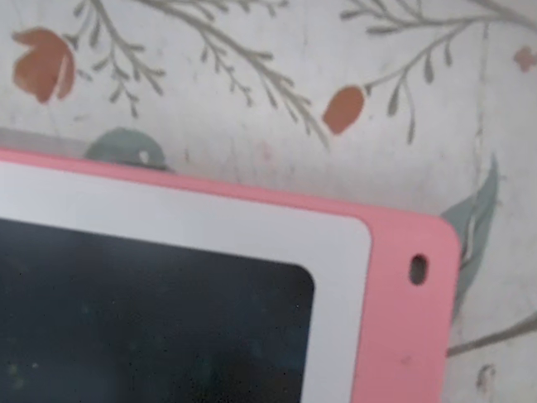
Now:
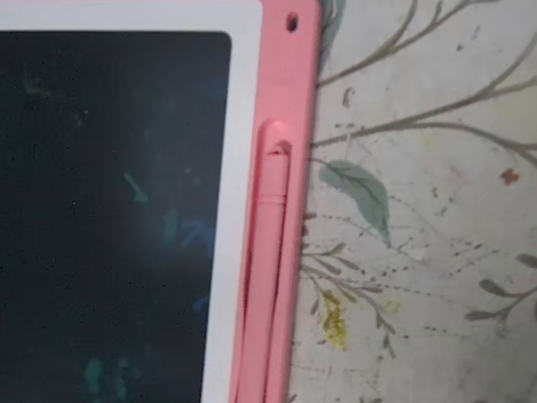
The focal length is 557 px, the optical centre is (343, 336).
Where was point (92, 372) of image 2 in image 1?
out of view
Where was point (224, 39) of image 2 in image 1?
[302, 277]
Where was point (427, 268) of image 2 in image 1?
out of view
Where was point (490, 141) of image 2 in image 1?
out of view
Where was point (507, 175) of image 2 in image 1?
out of view
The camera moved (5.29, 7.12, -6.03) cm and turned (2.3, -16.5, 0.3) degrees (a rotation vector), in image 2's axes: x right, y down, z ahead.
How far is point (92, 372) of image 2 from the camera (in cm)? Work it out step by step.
In image 1: out of view, so can't triangulate
Estimated depth ~ 17.1 cm
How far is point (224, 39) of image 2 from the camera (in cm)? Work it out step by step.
In image 1: (302, 277)
Lens distortion: small, but non-square pixels can throw off triangulation
Estimated depth ~ 15.6 cm
